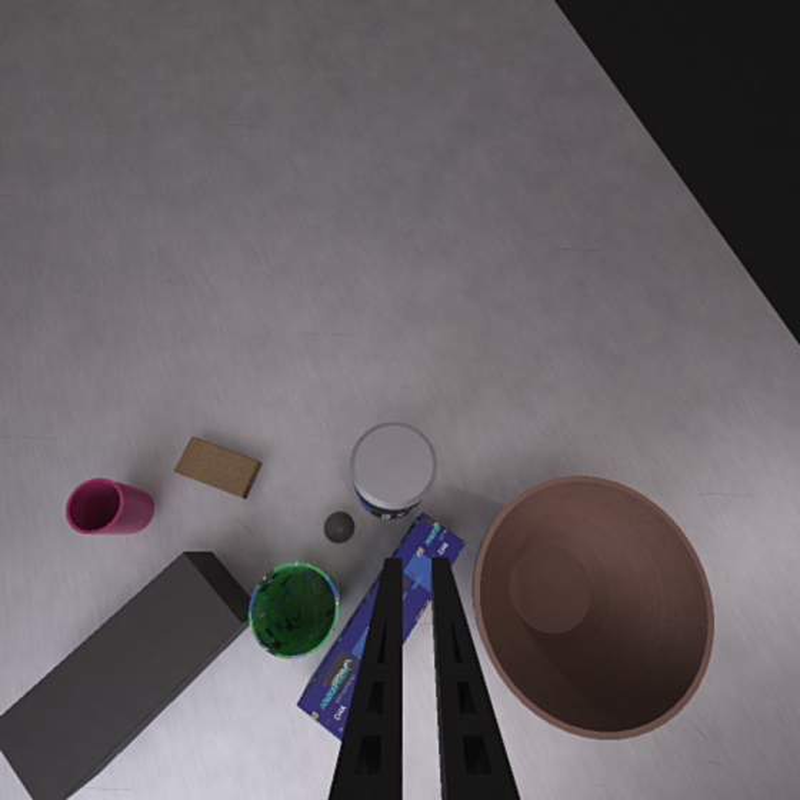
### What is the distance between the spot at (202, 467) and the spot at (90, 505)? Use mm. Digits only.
95

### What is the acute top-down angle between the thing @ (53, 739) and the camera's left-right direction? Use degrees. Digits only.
45

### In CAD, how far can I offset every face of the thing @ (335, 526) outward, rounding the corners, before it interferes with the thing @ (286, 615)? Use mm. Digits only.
25

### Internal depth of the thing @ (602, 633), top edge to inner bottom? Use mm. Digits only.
92

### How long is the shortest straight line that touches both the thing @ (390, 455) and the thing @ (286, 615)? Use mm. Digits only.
59

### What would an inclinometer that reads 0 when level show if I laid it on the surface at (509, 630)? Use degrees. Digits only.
55

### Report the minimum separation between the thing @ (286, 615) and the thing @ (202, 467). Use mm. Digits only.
84

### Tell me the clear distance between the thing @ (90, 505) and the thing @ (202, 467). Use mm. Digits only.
32

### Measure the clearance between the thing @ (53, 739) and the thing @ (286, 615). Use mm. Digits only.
14

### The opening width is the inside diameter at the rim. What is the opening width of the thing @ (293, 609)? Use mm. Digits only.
60

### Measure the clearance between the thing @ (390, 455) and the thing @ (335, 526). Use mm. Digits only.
15

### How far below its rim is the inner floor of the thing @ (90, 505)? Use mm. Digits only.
54

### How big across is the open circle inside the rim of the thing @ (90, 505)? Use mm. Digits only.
40

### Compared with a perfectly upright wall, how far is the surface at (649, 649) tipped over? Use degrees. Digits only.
27

